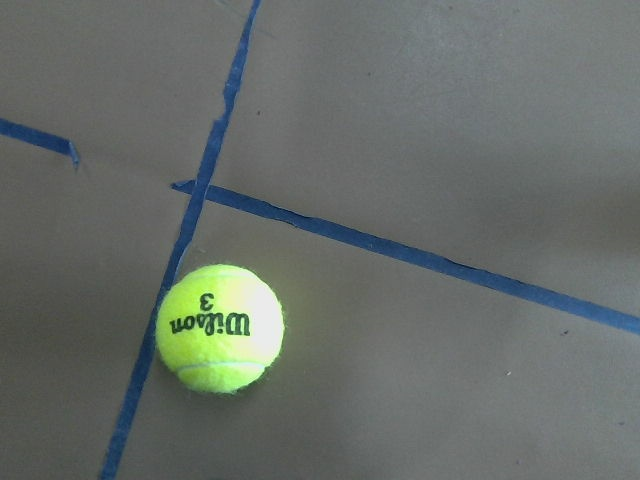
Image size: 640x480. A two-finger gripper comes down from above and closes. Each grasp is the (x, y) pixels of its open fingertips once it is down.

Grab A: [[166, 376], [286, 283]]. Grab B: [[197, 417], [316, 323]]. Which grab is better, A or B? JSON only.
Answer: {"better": "A", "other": "slips"}

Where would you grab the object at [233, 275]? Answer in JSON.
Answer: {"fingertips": [[179, 258], [268, 392]]}

